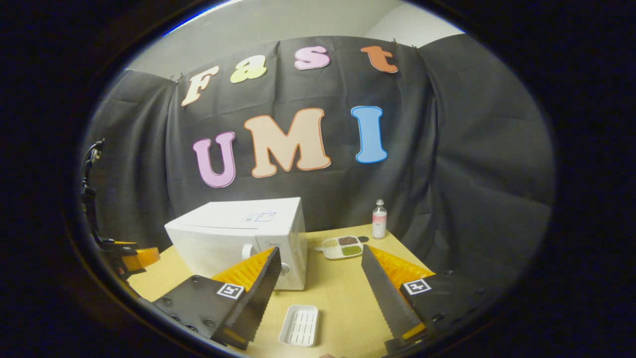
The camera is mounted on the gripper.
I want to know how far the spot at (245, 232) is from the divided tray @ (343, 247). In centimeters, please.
40.8 cm
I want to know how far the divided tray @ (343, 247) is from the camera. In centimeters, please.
58.3 cm
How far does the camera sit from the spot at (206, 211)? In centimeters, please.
47.4 cm
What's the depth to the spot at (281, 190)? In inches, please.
28.4 in
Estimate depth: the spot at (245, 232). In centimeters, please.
31.5 cm
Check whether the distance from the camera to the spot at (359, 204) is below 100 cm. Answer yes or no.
yes
